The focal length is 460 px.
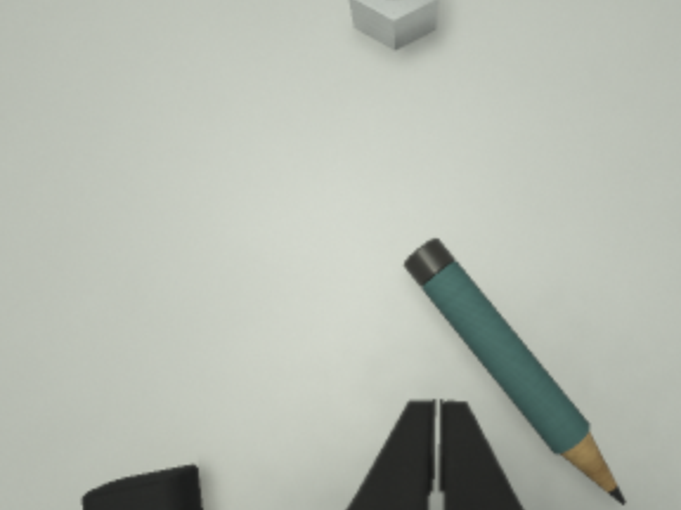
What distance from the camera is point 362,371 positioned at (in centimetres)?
19.3

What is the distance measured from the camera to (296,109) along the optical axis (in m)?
0.221

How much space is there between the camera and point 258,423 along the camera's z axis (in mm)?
196

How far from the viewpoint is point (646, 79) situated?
198mm

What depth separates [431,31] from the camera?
21.8 cm

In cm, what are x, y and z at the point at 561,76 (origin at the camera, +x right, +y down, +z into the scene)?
(10.5, -8.4, 20.5)

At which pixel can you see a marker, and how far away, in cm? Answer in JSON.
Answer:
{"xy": [509, 362], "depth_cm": 16.7}

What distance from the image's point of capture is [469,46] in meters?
0.215

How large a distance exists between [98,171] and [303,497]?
0.165 metres

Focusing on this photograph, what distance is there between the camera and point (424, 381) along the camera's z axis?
18.8 cm

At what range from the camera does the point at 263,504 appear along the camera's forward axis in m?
0.190

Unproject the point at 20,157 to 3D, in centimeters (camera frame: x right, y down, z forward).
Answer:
(-13.2, -4.1, 23.5)
